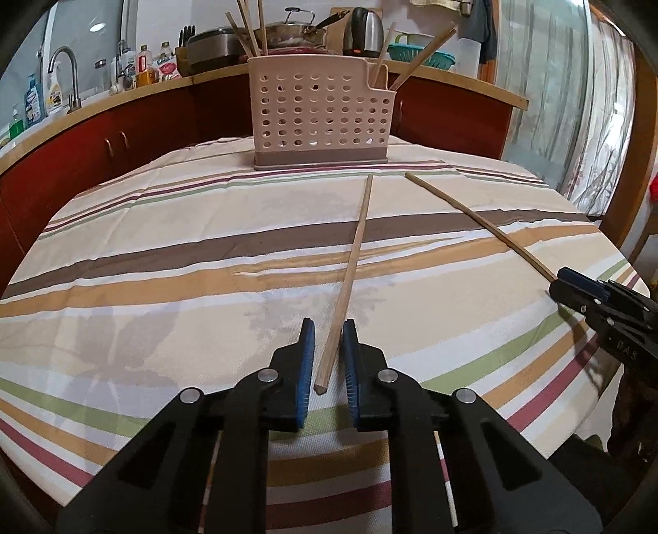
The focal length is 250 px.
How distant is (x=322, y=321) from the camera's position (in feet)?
0.453

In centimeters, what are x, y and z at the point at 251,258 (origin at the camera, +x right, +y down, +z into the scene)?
(-5.5, -0.5, 17.4)

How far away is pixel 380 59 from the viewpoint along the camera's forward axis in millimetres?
267

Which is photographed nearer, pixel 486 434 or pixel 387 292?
pixel 486 434

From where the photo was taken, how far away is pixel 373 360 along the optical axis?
0.088 metres

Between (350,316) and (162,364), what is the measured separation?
111 millimetres

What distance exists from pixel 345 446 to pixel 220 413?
0.058 m

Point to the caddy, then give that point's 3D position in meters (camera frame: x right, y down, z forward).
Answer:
(321, 110), at (-0.010, -0.183, 0.261)

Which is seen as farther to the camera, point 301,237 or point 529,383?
point 301,237

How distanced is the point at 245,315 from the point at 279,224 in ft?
0.305

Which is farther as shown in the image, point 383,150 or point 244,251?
point 383,150

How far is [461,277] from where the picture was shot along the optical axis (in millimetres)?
168

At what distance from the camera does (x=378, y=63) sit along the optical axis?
10.61 inches

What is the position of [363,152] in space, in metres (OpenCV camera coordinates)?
(0.045, -0.151, 0.315)

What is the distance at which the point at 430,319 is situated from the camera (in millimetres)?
140

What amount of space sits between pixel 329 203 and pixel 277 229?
0.062 metres

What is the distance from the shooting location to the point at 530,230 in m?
0.223

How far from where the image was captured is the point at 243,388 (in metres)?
0.069
